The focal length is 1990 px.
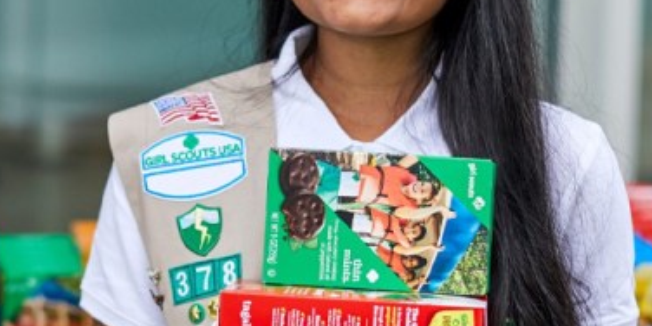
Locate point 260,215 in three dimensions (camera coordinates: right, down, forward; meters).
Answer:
(-0.06, 0.05, 1.83)

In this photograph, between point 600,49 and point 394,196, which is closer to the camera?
point 394,196

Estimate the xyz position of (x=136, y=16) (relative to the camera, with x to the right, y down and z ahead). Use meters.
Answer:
(-0.48, -0.37, 5.01)

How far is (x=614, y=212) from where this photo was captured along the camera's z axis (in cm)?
186

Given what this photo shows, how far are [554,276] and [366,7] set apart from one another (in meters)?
0.30

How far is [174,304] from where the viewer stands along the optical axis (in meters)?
1.84

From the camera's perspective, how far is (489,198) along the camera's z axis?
5.64 ft

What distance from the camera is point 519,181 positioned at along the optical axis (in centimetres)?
182

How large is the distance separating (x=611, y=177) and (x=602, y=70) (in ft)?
12.4

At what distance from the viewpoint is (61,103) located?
5022 millimetres

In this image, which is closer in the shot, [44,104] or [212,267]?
[212,267]

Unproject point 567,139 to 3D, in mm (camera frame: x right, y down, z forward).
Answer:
(224, -21, 1866)

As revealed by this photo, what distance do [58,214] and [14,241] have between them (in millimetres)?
1871

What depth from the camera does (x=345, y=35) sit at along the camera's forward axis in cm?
189

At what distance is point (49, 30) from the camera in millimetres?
4917

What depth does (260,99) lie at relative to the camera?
192cm

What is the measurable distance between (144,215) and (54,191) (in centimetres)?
325

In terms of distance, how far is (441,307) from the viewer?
1.67m

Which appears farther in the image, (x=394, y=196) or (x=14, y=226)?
(x=14, y=226)

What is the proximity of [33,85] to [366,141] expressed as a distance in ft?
10.3

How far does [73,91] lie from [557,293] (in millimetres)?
3352
